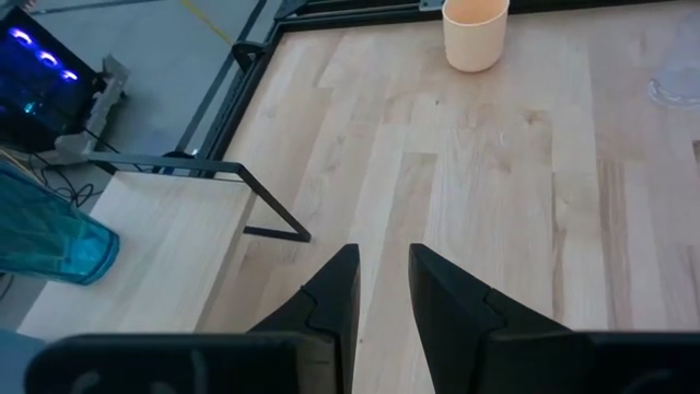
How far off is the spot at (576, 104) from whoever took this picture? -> About 46.5 centimeters
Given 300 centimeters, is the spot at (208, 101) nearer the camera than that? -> Yep
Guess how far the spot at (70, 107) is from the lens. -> About 202.2 centimeters
